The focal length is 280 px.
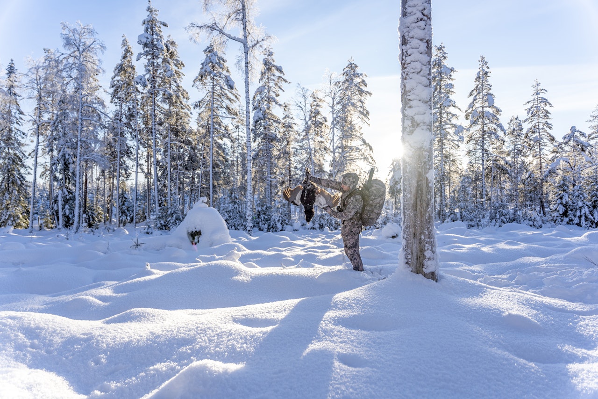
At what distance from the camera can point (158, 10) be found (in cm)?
1786

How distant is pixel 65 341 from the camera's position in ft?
6.79

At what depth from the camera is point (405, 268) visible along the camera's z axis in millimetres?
3043

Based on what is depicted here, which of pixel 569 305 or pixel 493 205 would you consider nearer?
pixel 569 305

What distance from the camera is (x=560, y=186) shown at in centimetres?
1580

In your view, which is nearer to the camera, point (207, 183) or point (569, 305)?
point (569, 305)

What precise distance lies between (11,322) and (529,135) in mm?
34979

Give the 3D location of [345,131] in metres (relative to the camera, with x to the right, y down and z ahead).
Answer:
(3.05, -4.48, 18.28)

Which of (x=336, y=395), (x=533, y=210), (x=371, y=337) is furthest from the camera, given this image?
(x=533, y=210)

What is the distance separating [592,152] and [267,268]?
27770mm

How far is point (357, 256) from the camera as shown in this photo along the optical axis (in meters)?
4.15

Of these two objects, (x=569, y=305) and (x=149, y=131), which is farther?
(x=149, y=131)

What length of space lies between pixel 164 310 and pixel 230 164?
33.4 meters

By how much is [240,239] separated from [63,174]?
2013 cm

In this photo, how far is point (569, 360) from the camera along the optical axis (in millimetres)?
1729

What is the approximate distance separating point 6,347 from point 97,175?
1516 inches

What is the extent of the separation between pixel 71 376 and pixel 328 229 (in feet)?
44.4

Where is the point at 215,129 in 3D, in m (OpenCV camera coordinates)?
(-6.03, -5.07, 20.14)

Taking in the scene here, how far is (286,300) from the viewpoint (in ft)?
9.63

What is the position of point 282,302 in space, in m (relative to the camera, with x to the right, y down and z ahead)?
(-0.16, 1.04, 2.80)

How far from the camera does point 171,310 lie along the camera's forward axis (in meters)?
3.06

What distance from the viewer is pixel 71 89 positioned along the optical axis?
14484 millimetres

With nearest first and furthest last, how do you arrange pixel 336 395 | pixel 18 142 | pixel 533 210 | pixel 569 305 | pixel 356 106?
pixel 336 395
pixel 569 305
pixel 533 210
pixel 356 106
pixel 18 142
